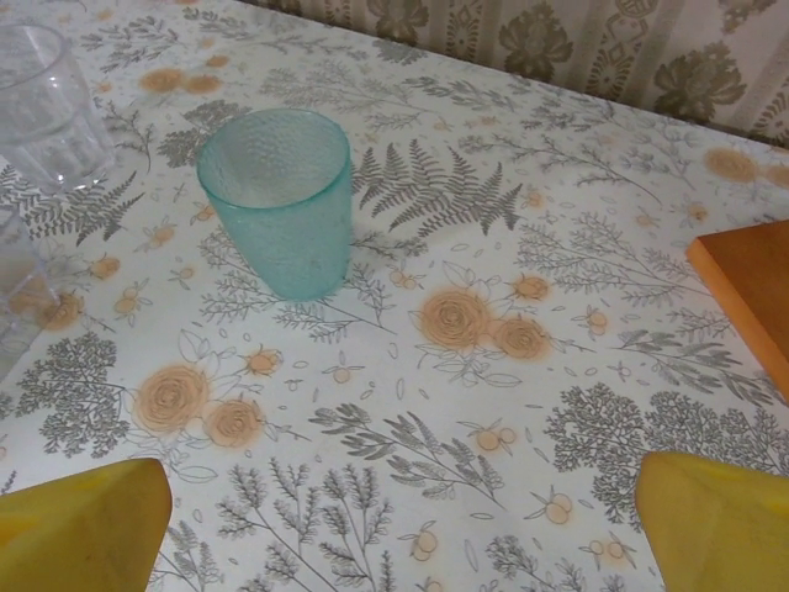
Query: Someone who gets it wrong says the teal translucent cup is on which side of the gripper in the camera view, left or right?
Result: right
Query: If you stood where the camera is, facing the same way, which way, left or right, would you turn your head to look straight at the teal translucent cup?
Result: left
